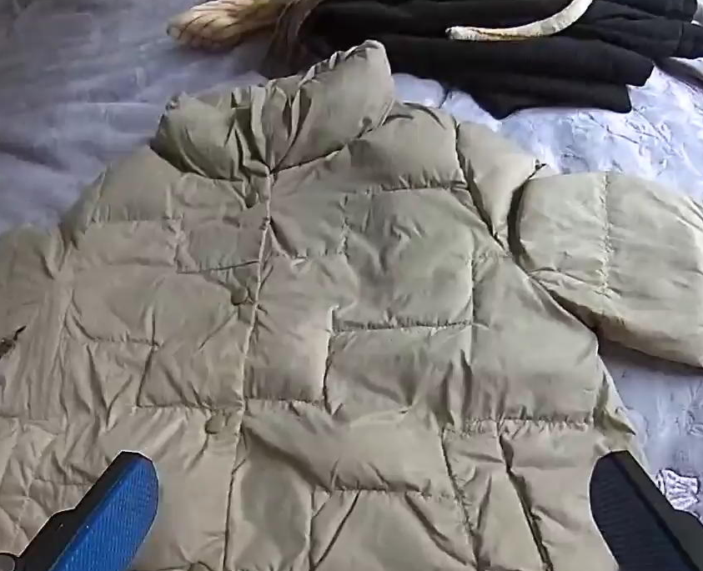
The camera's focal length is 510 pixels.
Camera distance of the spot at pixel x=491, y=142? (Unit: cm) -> In this image, the depth of the spot at pixel x=491, y=142 is roughly 38.6 centimeters.
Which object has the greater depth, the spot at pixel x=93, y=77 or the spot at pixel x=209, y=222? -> Depth comparison of the spot at pixel x=93, y=77 and the spot at pixel x=209, y=222: the farther is the spot at pixel x=93, y=77.
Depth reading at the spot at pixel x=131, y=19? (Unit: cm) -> The camera is separated from the spot at pixel x=131, y=19 by 71.2 centimeters.
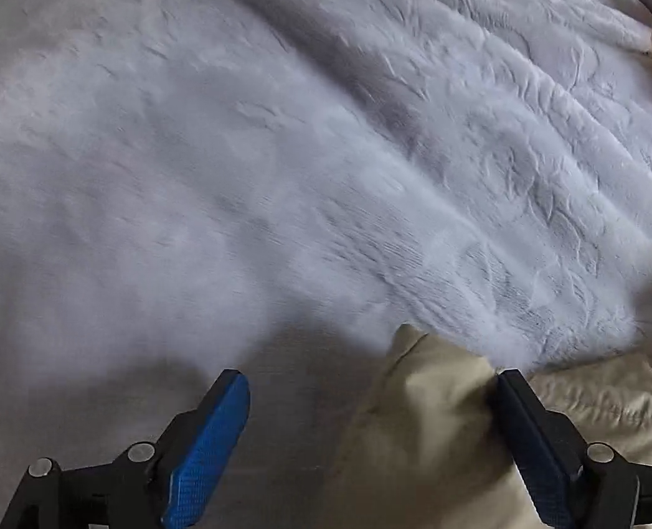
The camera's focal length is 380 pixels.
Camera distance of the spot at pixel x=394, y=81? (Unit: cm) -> In this image, the depth of the spot at pixel x=394, y=81 is roughly 18.1 centimeters.
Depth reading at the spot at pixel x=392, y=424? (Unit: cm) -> The camera is separated from the spot at pixel x=392, y=424 by 10.3 centimeters.
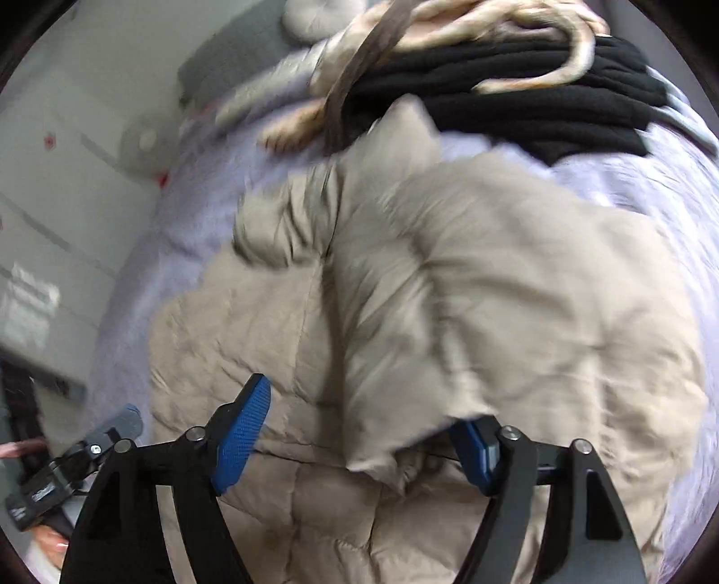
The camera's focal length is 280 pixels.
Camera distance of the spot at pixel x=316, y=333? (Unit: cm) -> In this image, the depth of the spot at pixel x=316, y=333 is roughly 16.6 centimeters.
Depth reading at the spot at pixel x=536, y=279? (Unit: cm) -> The camera is separated from the spot at pixel x=536, y=279 by 8.5 centimeters.
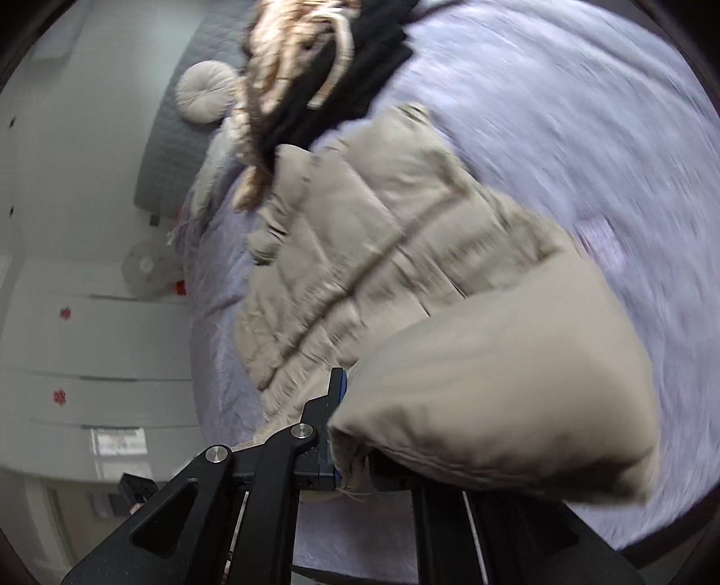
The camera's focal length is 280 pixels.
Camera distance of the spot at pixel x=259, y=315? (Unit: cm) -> In this image, the depth of the spot at pixel x=259, y=315 is roughly 46.9 centimeters.
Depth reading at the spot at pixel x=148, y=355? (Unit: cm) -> The camera is separated from the spot at pixel x=148, y=355 by 160.6 centimeters.
